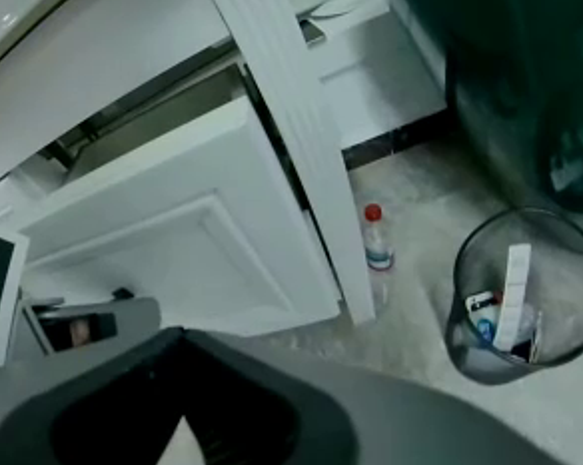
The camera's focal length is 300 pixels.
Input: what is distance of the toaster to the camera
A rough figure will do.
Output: No toaster in view, so I can't say.
Input: Point to the small bottle, then give the depth in centimetres.
Output: <376, 242>, 63 centimetres
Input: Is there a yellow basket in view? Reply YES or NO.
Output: NO
